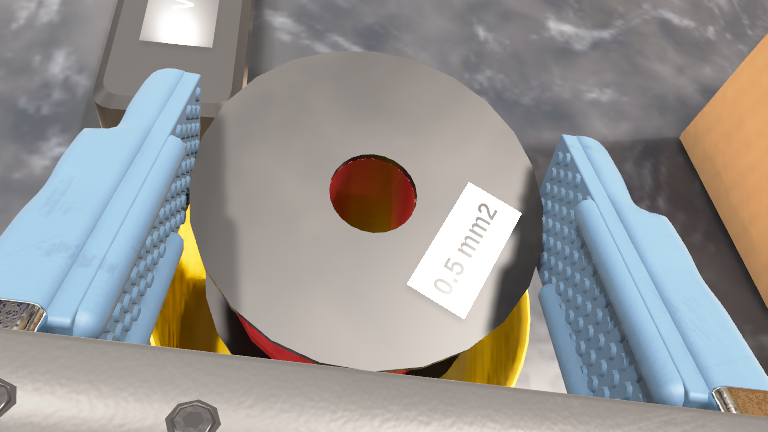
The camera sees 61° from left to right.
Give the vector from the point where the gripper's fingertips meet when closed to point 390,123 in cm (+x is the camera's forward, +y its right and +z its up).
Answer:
(0.3, 0.3, 0.8)

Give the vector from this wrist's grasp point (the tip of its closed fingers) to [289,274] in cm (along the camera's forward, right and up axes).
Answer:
(-1.7, -1.8, -2.6)

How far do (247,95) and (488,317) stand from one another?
7.4 centimetres

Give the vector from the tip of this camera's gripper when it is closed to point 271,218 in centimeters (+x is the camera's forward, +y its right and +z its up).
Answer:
(-1.2, -2.2, -1.4)

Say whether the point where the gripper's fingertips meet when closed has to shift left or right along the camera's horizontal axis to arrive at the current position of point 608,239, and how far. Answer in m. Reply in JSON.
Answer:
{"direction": "right", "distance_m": 0.042}

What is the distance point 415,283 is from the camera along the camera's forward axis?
0.14 m

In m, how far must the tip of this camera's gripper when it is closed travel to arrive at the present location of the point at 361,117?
0.01

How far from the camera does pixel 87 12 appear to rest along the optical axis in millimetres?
325

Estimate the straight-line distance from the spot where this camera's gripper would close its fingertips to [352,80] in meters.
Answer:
0.02

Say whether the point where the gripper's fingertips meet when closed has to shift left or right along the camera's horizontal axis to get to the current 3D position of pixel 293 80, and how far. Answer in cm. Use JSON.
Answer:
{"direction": "left", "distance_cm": 2.0}

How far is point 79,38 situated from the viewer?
315 mm

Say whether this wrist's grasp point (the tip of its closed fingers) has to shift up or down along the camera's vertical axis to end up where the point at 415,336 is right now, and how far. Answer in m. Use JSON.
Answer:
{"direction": "down", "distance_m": 0.038}

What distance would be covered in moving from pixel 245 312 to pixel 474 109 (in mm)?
75

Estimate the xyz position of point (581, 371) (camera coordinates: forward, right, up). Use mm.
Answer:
(121, 36, -28)

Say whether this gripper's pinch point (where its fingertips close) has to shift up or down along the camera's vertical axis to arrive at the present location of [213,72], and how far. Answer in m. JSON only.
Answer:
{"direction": "up", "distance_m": 0.046}

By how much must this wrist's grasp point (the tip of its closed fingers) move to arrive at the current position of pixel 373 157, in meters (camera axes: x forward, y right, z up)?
(0.000, -0.001, 0.000)

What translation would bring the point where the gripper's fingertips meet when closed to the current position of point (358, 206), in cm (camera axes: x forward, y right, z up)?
(2.3, -0.5, -1.1)

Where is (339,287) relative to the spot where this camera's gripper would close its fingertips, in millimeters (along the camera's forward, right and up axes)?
(-17, -7, -28)

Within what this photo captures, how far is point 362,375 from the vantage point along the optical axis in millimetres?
68

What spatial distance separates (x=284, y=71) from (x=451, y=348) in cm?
7.6
